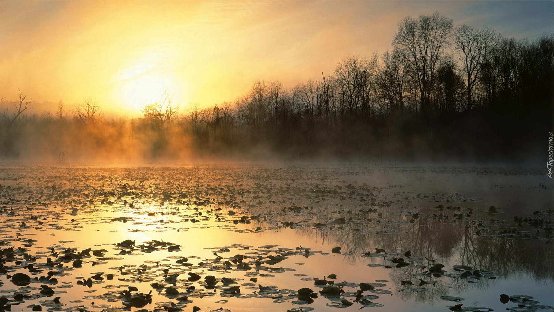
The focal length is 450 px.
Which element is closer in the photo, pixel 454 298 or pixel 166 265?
pixel 454 298

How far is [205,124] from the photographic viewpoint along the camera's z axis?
7319 centimetres

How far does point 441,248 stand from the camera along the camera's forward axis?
8.09 meters

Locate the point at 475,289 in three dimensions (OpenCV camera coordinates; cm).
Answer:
(253, 170, 568)

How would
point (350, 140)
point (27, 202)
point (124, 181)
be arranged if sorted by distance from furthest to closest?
1. point (350, 140)
2. point (124, 181)
3. point (27, 202)

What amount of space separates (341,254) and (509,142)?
43524mm

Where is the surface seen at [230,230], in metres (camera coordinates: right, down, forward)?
(-0.99, 1.60, 9.51)

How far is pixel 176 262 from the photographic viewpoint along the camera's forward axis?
661 cm

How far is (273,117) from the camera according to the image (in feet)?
219

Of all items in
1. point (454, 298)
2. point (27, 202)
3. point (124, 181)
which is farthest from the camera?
point (124, 181)

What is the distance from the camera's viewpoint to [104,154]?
212 feet

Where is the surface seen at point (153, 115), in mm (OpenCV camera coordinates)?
(-19362, -6273, 69938)

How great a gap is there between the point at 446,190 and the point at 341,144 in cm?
3731

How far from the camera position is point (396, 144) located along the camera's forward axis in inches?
1967

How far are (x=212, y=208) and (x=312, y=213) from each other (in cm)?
301

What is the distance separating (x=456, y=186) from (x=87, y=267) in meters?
17.7

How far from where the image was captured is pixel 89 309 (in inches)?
185

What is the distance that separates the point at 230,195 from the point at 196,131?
56596mm

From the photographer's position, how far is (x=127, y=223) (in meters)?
10.4

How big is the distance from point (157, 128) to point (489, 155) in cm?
4707

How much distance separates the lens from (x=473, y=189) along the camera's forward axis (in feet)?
62.1

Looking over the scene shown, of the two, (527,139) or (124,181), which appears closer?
(124,181)

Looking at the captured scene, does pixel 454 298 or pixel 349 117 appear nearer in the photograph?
pixel 454 298
